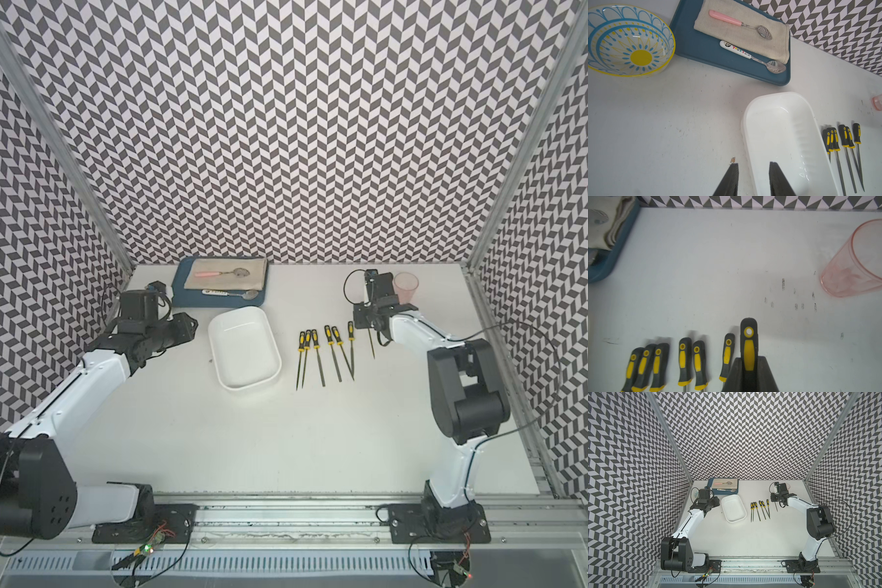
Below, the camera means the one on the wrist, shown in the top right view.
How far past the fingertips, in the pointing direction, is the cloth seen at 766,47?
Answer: 30.9 cm
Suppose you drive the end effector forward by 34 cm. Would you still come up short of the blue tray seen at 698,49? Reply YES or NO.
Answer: NO
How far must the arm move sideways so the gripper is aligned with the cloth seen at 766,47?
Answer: right 6.4 cm
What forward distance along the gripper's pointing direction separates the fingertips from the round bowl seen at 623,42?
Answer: 18.9 cm
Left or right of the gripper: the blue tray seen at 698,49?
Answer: left
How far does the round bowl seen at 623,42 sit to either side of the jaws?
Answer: left 24.1 cm
